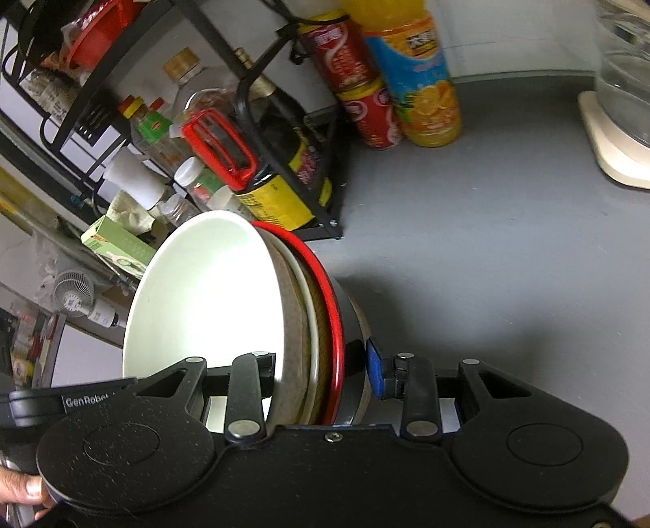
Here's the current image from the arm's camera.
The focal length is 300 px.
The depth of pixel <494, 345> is 22 cm.
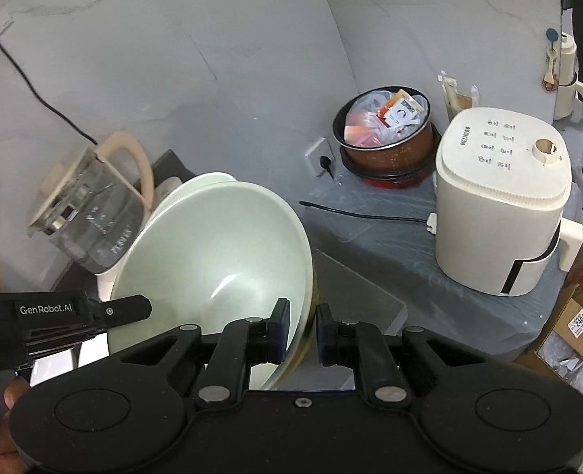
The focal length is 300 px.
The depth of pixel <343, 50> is 71 cm.
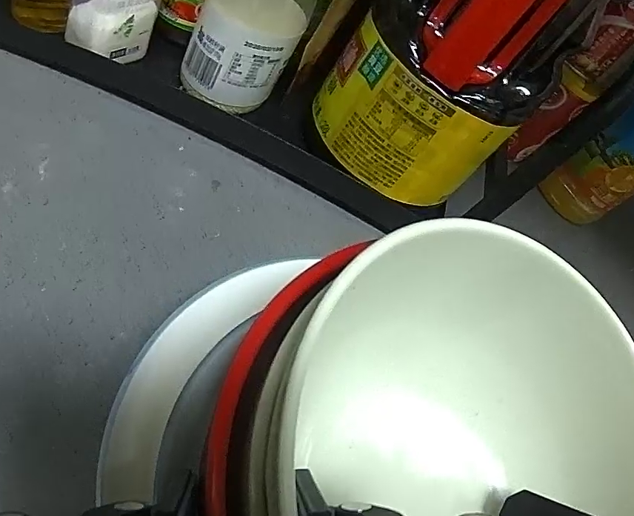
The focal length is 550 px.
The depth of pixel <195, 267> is 26 cm.
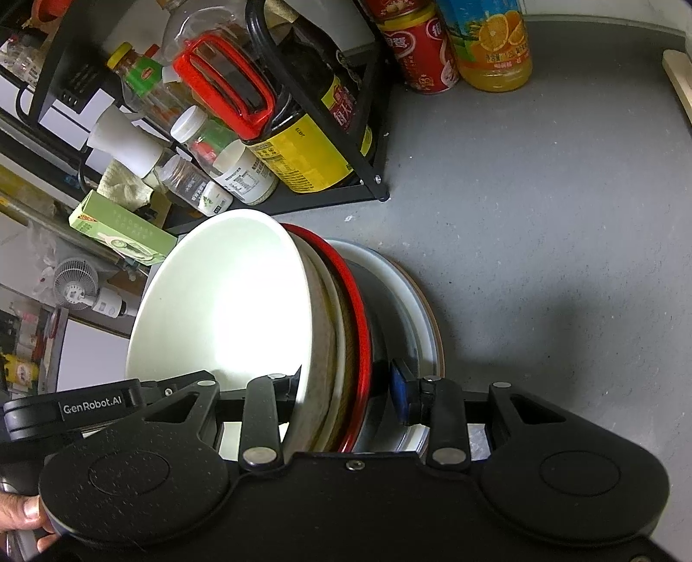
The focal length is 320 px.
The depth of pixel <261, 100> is 21 cm.
